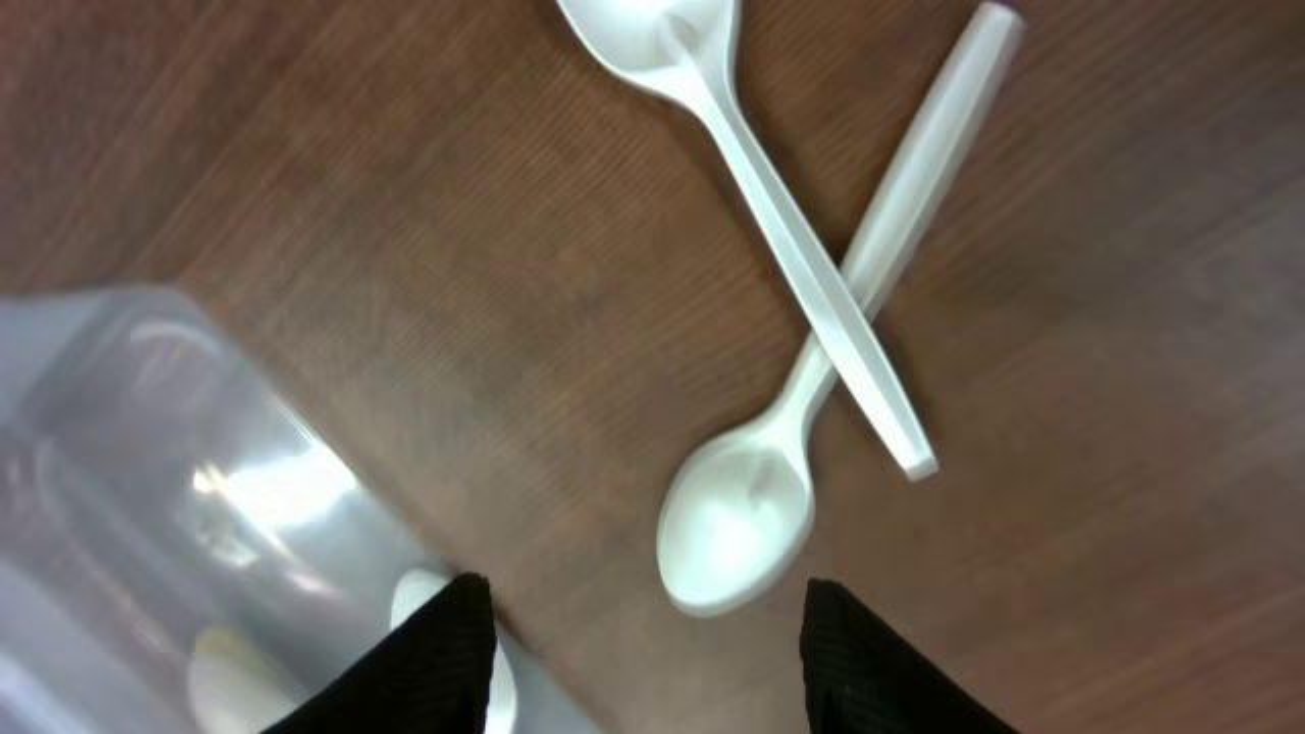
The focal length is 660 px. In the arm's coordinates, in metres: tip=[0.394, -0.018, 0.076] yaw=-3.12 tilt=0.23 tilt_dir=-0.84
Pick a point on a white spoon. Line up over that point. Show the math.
White spoon: pixel (741, 502)
Spot straight below the gripper: (696, 412)
Error right in the picture ≈ 0.014 m
Error up in the picture ≈ -0.022 m
Picture right, in the arm's axes = (cos(yaw), sin(yaw)) = (cos(-3.12), sin(-3.12)) = (-1.000, -0.022)
Picture up, in the arm's axes = (-sin(yaw), cos(yaw)) = (0.022, -1.000)
Move = error right × picture right + error up × picture up = 0.014 × (-1.000, -0.022) + (-0.022) × (0.022, -1.000) = (-0.014, 0.022) m
New position = tip + move = (0.394, -0.018) + (-0.014, 0.022) = (0.380, 0.004) m
Length of the move = √((-0.014)² + 0.022²) = 0.026 m
Already lined up (within 0.02 m)? 0.026 ≥ 0.02, so no
